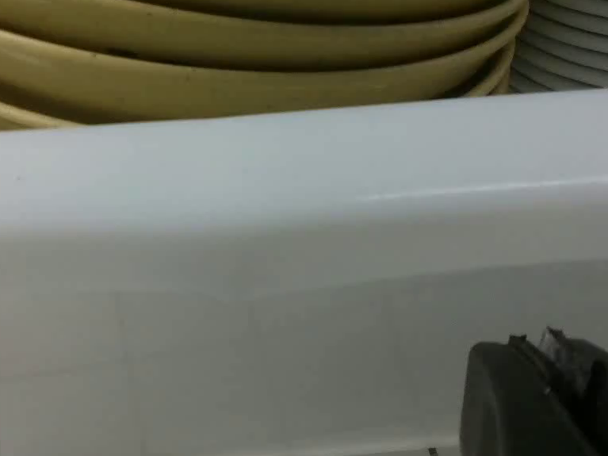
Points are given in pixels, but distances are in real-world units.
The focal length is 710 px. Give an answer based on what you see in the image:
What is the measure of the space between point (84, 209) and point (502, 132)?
0.291 feet

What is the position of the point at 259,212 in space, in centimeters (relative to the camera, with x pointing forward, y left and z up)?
(14.1, 0.9, 0.3)

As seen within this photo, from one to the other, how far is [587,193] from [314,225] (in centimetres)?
5.4

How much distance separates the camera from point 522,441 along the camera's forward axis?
0.091 metres

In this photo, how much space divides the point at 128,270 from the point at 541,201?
3.31 inches

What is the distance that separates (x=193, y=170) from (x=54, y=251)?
1.29 inches

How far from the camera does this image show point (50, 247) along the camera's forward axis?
14.1 cm

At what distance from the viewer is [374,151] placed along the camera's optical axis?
0.151 metres

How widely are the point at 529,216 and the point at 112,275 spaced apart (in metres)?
0.086

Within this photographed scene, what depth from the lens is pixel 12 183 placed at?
14.3cm

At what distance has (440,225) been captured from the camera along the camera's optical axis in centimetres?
14.6

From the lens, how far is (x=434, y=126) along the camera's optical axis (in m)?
0.156

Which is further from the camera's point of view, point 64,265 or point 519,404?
point 64,265

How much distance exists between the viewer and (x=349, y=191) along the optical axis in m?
0.144

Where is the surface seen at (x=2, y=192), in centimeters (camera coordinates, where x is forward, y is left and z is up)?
(14.2, 6.1, 0.7)

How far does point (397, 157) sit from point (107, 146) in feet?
0.202

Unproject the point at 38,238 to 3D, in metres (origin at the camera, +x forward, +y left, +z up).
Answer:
(0.140, 0.053, -0.002)

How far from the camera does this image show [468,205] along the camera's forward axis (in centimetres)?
14.4

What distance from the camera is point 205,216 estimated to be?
0.461 ft

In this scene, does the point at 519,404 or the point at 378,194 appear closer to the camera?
the point at 519,404

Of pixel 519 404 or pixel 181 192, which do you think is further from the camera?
pixel 181 192
